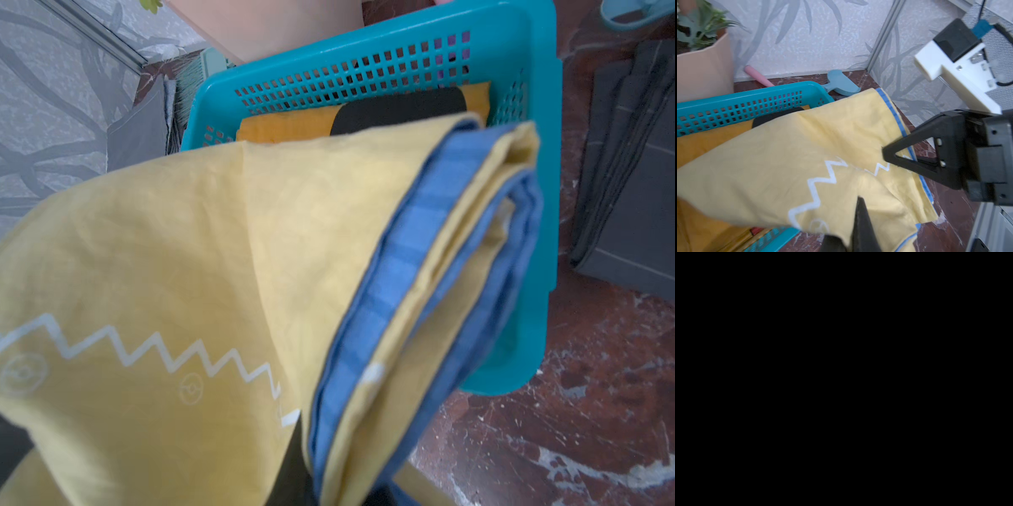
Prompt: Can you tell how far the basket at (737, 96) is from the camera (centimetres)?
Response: ~28.1 centimetres

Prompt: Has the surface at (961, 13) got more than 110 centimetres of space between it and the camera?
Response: no

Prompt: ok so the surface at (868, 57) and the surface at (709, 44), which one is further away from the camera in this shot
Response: the surface at (868, 57)

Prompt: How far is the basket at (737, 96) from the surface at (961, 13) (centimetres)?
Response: ~69.8 centimetres

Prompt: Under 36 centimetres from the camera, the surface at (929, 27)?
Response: no

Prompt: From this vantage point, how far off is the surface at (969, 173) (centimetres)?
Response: ~12.8 centimetres

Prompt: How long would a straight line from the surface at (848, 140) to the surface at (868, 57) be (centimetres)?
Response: ~69.6 centimetres

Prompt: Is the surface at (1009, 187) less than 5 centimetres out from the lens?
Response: no

